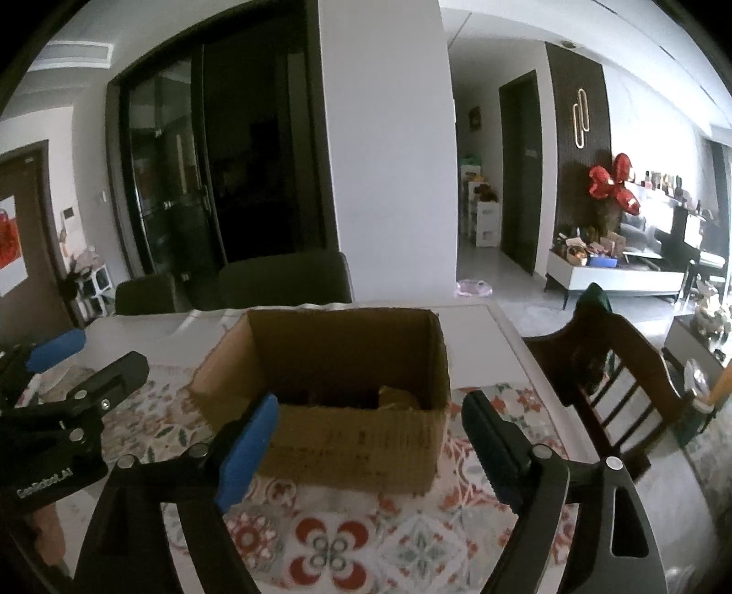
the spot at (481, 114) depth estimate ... 2.838 m
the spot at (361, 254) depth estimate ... 1.385 m
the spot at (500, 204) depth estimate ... 2.985 m
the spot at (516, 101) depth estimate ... 2.052 m
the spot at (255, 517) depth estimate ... 0.233 m
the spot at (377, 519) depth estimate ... 0.236 m
